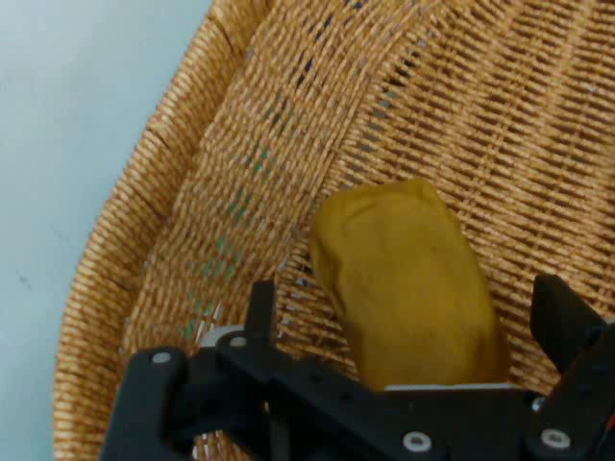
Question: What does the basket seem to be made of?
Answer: It seems to be made of woven wicker or a similar cane-like material.

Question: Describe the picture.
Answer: A black robot gripper is positioned over a mustard-yellow, blocky object lying in a tan woven basket on a pale surface.

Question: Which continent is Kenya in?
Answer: Kenya is in Africa.

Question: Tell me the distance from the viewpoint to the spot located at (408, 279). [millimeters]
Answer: 189 mm

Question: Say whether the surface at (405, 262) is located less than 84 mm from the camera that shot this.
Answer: no

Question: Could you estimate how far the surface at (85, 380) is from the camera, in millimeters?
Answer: 222 mm

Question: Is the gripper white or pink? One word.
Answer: Black

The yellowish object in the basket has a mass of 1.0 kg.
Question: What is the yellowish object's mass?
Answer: 1.0 kg

